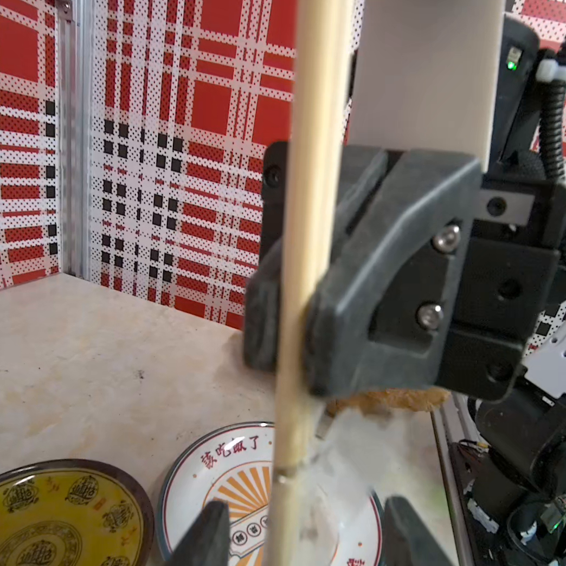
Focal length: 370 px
How do I reposition the tool tip sideways and up or down so it's aimed at the plate at pixel (x=25, y=561)? In inches, please. A rough figure will do. Number only. Positive means right and up.

(-8, -7)

